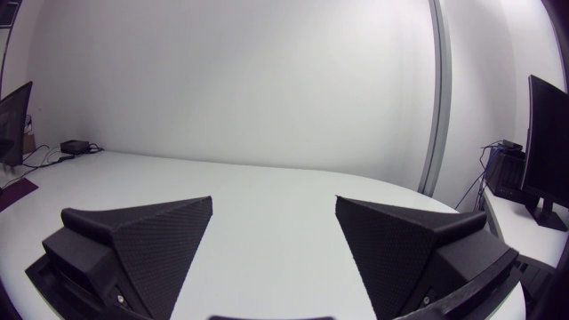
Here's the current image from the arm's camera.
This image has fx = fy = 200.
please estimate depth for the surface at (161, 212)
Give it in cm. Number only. 6.3
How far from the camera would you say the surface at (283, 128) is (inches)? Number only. 30.6
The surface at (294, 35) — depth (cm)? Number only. 67.4
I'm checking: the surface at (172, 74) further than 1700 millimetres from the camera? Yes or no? no
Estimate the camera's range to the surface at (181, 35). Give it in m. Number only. 0.678
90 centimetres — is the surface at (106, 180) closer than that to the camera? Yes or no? yes
